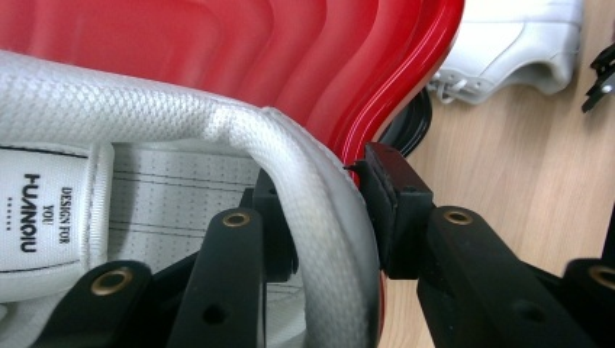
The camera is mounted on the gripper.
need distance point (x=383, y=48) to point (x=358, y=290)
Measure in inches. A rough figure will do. 5 inches
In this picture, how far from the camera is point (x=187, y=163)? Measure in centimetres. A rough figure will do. 12 centimetres
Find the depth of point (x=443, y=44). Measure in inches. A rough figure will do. 6 inches
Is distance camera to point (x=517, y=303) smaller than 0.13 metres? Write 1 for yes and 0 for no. 1
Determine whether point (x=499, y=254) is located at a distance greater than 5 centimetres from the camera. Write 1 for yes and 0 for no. 1
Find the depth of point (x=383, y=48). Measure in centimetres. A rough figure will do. 17 centimetres
